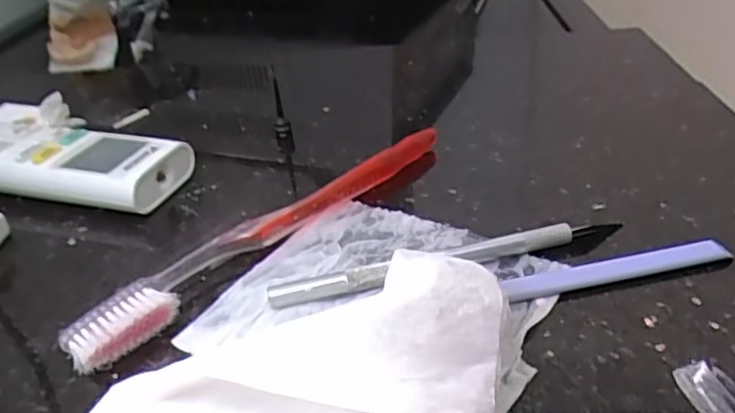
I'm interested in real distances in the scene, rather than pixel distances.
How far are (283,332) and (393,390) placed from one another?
0.113 feet

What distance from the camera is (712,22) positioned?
1307 mm

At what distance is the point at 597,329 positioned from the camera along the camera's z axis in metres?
0.198

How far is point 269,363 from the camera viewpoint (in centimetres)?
16.8

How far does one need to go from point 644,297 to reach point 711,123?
0.145 meters

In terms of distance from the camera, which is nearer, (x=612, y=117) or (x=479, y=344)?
(x=479, y=344)

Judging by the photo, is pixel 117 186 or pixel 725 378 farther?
pixel 117 186

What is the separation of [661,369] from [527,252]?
63 mm

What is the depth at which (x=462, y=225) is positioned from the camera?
25.4cm

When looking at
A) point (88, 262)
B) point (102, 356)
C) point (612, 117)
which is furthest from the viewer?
point (612, 117)

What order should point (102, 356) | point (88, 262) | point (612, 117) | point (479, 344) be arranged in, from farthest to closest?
point (612, 117) > point (88, 262) > point (102, 356) > point (479, 344)

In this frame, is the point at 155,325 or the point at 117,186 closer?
the point at 155,325

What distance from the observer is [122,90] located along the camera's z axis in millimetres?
515

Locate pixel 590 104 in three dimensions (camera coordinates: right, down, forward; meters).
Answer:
(0.123, -0.056, 0.336)

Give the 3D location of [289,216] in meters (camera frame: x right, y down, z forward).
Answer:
(-0.033, 0.004, 0.255)

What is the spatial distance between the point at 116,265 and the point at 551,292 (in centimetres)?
17.3

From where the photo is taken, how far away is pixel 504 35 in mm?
843

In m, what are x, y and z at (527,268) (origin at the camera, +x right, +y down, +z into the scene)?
(0.060, 0.023, 0.228)

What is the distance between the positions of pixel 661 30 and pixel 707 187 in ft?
3.836

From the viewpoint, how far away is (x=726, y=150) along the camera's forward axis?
284mm

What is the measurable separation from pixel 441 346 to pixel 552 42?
0.856 meters

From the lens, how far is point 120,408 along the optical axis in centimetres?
16.4

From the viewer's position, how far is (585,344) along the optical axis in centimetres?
19.4
